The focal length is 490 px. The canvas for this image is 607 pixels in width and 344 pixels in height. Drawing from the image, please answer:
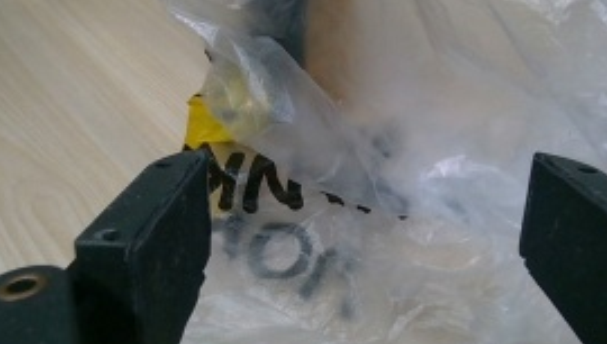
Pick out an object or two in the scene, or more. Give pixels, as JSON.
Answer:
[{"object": "bag", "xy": [542, 43]}]

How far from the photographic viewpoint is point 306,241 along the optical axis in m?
0.20

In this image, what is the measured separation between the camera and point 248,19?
198 millimetres

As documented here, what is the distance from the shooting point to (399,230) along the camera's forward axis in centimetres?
20.6

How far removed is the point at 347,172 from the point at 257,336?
7.4 centimetres

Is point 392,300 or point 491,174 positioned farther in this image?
point 491,174

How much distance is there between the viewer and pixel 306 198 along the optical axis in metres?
0.21

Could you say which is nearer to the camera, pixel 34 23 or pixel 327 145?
pixel 327 145

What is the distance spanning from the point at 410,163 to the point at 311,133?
55 millimetres

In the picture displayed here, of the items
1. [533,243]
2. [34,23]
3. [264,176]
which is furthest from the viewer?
[34,23]

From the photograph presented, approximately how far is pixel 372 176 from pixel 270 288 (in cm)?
6.6

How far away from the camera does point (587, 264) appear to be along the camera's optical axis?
7.7 cm

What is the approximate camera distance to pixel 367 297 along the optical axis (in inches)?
7.35

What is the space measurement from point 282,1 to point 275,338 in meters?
0.13

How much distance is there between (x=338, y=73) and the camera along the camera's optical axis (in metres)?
0.22

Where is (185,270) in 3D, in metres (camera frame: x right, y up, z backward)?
(-0.021, -0.017, -0.088)

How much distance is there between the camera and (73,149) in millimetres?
239

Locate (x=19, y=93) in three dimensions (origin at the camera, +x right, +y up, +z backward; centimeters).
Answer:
(-15.2, 4.2, -26.2)
